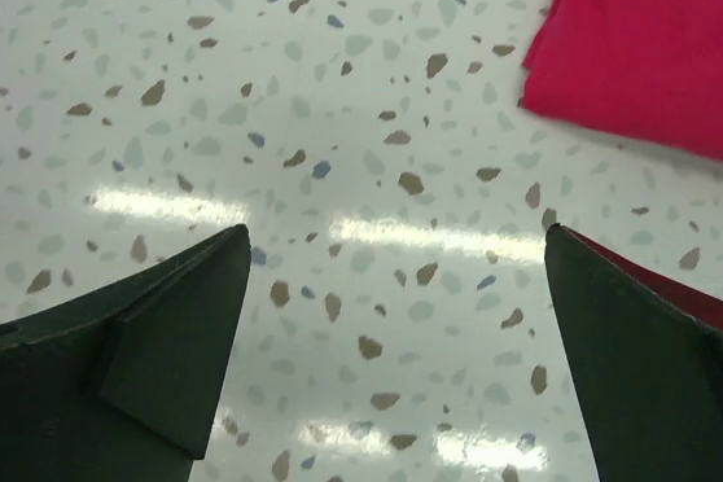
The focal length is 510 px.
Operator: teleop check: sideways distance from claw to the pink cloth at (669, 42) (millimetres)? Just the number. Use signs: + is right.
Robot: +207
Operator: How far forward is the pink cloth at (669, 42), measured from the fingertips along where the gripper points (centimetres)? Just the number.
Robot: 24.9
